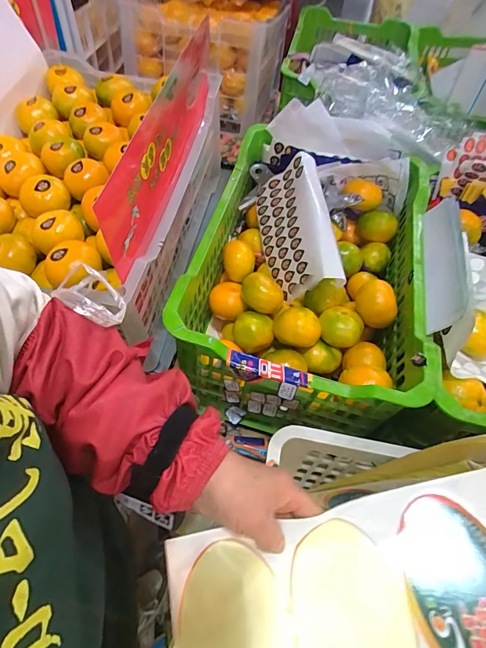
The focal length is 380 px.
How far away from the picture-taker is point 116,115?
26.39 inches

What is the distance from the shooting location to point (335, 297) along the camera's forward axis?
58.7 cm

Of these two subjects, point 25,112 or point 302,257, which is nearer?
point 302,257

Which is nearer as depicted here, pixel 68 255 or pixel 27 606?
pixel 27 606

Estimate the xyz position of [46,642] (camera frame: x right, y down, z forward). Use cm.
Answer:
(-9.6, 15.4, 18.6)

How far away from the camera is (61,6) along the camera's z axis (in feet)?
2.321

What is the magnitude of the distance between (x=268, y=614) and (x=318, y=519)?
0.083m

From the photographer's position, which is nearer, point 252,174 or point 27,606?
point 27,606

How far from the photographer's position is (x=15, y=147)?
57.8 cm

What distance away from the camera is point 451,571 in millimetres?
323

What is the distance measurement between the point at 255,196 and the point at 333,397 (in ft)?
1.212

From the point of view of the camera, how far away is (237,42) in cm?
86.3

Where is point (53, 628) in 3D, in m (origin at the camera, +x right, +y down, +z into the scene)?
(-0.095, 0.152, 0.191)

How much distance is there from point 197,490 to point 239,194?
526mm

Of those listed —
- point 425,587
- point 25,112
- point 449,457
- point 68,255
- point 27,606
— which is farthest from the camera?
point 25,112

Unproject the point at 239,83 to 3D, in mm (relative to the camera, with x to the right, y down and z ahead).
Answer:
(-10, -585, 895)

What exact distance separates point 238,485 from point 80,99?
2.307 ft

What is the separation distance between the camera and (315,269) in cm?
52.4

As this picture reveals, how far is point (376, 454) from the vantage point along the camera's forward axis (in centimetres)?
44.2

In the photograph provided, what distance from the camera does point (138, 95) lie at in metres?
0.654

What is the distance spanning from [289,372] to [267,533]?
0.168 metres

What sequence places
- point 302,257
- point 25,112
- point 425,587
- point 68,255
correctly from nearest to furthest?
point 425,587, point 68,255, point 302,257, point 25,112

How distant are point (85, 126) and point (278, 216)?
0.366 m
